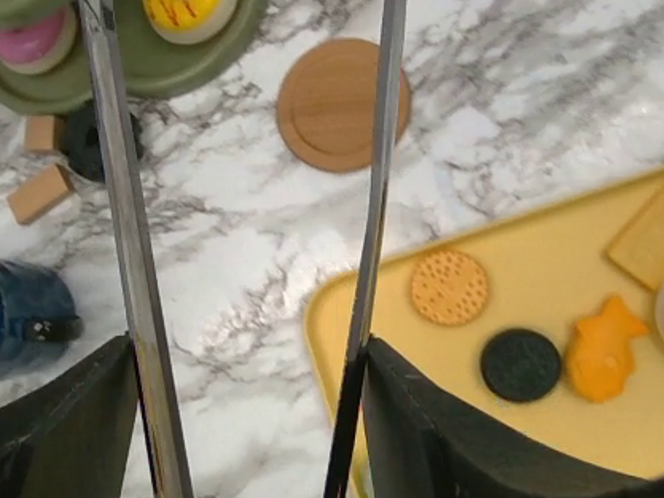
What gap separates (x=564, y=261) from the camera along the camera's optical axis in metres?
0.393

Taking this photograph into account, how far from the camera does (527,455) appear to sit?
8.0 cm

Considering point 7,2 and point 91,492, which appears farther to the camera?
point 7,2

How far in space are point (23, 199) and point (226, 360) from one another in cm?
20.0

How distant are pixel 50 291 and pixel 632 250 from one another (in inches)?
14.92

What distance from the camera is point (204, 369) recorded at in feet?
1.422

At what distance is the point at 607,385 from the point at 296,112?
0.844ft

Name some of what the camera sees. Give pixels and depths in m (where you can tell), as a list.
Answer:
- square biscuit [661, 233]: 0.377 m
- pink doughnut [31, 38]
- yellow tray [440, 352]: 0.403 m
- black sandwich biscuit [519, 360]: 0.382 m
- orange biscuit [605, 349]: 0.372 m
- round brown coaster [322, 107]: 0.424 m

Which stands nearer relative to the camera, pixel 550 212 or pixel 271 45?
pixel 550 212

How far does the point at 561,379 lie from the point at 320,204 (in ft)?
0.614

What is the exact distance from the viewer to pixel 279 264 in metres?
0.429

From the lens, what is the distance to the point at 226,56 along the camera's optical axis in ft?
1.430

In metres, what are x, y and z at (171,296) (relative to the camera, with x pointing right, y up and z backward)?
(-0.116, -0.035, -0.442)

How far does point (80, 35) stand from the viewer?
0.466 m

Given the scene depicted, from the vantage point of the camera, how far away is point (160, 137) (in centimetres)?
45.2

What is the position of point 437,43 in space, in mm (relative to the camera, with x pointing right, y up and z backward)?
(68, 134, -420)

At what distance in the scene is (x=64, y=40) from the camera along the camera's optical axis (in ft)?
1.478

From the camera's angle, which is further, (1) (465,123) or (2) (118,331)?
(2) (118,331)
